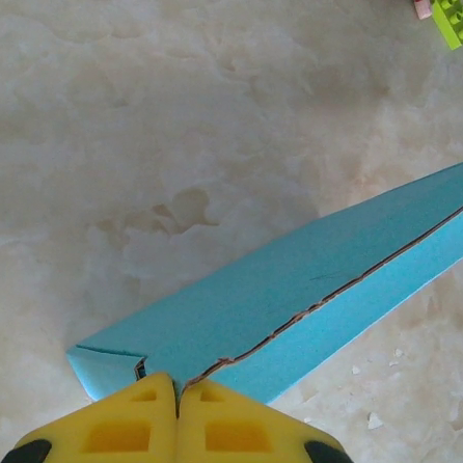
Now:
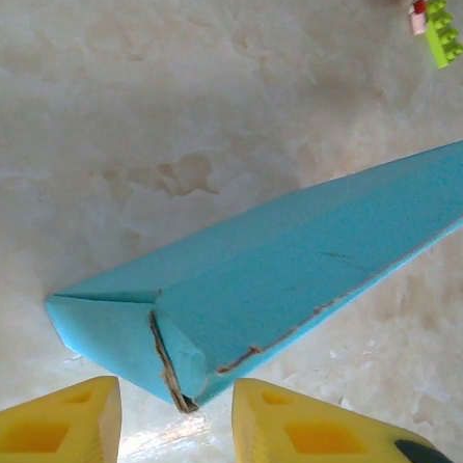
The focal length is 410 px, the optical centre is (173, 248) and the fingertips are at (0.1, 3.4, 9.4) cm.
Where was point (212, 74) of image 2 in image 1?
[200, 104]
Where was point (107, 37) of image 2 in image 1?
[89, 89]
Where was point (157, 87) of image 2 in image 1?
[144, 129]
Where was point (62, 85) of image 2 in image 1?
[49, 145]
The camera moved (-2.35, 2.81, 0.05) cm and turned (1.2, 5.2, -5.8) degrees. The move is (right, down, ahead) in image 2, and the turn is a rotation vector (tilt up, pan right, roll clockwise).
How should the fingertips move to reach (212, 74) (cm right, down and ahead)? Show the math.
Match in image 1: (200, 104)
Lens distortion: small
Without the rotation = (200, 104) rotated by (-1.2, -5.2, 5.8) degrees = (177, 116)
Parallax in y = 116 − 74 = 42 px
Pixels from centre = 116 − 248 = -132 px
Depth = (focal length × move down − pixels from centre × move ahead) ÷ parallax = (410 × 2.81 − (-132) × 0.05) ÷ 42 = (1152.1 − (-6.6)) ÷ 42 = 1158.7 ÷ 42 = 27.6 cm
Right of the camera = (x − centre x) × depth ÷ focal length = (212 − 173) × 27.6 ÷ 410 = 2.6 cm
Down from the camera = (y − centre y) × depth ÷ focal length = (74 − 248) × 27.6 ÷ 410 = -11.7 cm
Offset = (right, down, depth) − fingertips = (2.6, -11.7, 27.6) − (0.1, 3.4, 9.4) = (2.5, -15.1, 18.2) cm
Between the fingers? no
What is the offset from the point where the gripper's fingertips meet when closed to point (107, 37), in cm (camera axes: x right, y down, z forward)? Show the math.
Match in image 1: (89, 89)
Lens distortion: small
Without the rotation = (89, 89) rotated by (-1.2, -5.2, 5.8) degrees = (67, 86)
Parallax in y = 86 − 37 = 49 px
Pixels from centre = 86 − 248 = -162 px
Depth = (focal length × move down − pixels from centre × move ahead) ÷ parallax = (410 × 2.81 − (-162) × 0.05) ÷ 49 = (1152.1 − (-8.1)) ÷ 49 = 1160.2 ÷ 49 = 23.7 cm
Right of the camera = (x − centre x) × depth ÷ focal length = (107 − 173) × 23.7 ÷ 410 = -3.8 cm
Down from the camera = (y − centre y) × depth ÷ focal length = (37 − 248) × 23.7 ÷ 410 = -12.2 cm
Offset = (right, down, depth) − fingertips = (-3.8, -12.2, 23.7) − (0.1, 3.4, 9.4) = (-3.9, -15.6, 14.3) cm
Between the fingers? no
